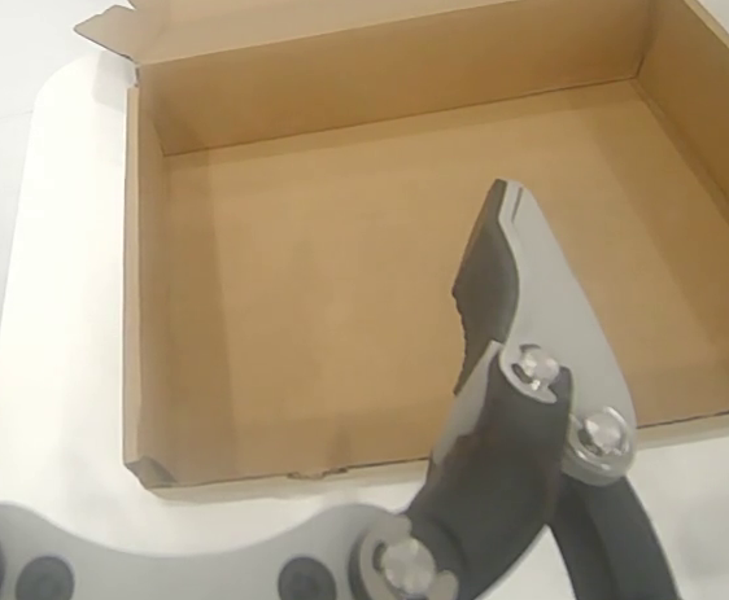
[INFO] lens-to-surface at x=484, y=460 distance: 8.3 centimeters
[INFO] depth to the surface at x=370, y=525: 7.3 centimeters
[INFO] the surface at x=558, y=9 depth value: 37.6 centimeters
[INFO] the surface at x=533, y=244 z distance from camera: 10.9 centimeters
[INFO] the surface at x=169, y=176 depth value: 37.9 centimeters
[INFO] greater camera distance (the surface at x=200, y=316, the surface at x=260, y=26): the surface at x=260, y=26
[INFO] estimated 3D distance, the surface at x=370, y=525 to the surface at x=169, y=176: 34.3 centimeters
